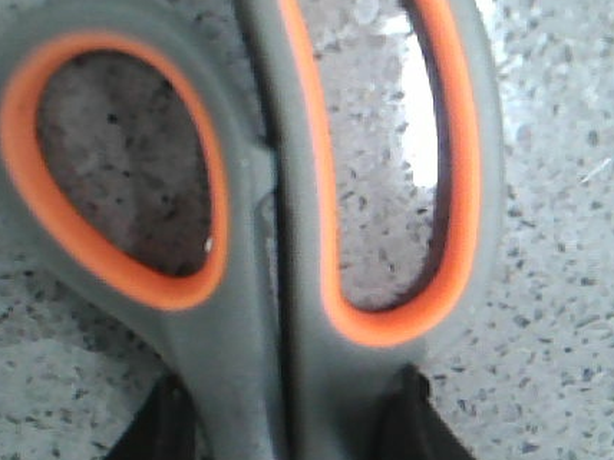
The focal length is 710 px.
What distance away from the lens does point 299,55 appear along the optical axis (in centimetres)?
10.6

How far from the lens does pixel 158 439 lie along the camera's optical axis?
0.09m

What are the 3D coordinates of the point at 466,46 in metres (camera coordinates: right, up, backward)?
(0.024, 0.028, -0.109)

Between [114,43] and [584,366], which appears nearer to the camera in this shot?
[114,43]

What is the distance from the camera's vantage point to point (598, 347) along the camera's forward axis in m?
0.12

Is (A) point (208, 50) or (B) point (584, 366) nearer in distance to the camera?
(A) point (208, 50)

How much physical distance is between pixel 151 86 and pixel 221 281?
3.4 cm

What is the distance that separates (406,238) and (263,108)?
0.03 meters

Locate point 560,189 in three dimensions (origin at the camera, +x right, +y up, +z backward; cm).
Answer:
(4.2, 0.7, -11.9)

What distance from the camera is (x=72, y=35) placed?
0.348 ft

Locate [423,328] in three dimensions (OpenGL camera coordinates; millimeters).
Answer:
(19, -16, -117)

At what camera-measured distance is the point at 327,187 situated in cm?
10.7

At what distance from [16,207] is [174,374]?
35 mm

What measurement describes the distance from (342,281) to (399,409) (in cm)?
2.4

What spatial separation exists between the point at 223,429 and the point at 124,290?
0.03m

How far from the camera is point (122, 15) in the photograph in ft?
0.34

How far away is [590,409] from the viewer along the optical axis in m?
0.13

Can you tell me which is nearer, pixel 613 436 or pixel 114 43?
pixel 114 43

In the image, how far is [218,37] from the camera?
11.2 centimetres

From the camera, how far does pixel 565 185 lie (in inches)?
4.66

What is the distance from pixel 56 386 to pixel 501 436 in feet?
0.26
